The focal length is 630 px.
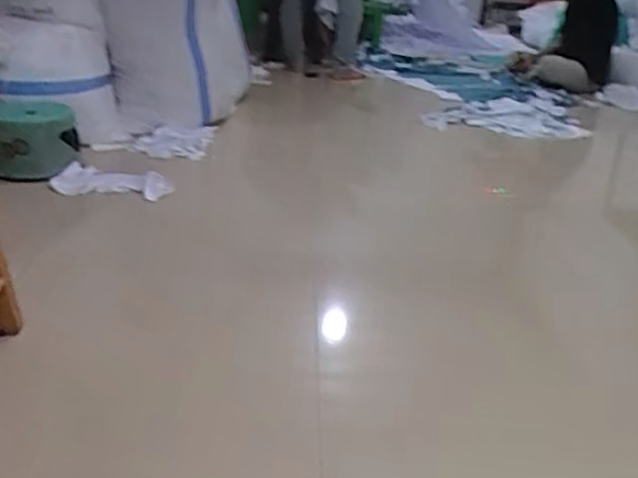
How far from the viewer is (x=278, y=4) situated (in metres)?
2.75

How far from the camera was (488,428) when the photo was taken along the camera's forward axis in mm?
1665

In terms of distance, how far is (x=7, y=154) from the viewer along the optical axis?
1.59 metres

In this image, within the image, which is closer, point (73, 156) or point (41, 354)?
point (41, 354)

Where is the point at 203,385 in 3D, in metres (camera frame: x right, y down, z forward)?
(-0.218, 0.278, 1.202)

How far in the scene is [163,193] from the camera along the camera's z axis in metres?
1.62

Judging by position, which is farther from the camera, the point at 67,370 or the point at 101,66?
the point at 101,66

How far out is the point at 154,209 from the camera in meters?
1.61

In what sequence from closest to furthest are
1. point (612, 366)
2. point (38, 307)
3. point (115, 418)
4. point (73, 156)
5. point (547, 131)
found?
point (115, 418) → point (38, 307) → point (612, 366) → point (73, 156) → point (547, 131)

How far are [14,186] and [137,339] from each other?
59.3cm

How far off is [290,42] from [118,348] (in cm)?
194.9

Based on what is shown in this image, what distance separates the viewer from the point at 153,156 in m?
1.95

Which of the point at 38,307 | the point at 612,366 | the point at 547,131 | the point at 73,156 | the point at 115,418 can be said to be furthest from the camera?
the point at 547,131

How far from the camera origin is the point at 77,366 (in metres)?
1.25

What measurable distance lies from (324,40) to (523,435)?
5.889 ft

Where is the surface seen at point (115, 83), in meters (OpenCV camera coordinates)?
(-0.596, -0.457, 1.876)

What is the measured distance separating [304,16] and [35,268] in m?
1.69

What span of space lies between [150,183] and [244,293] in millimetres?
381

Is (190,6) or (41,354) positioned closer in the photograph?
(41,354)

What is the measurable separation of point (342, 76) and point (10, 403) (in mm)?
2018

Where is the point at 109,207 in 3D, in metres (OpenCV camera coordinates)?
(-0.521, -0.078, 1.589)

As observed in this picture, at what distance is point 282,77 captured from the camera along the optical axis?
2.74 metres

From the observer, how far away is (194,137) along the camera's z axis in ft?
6.37
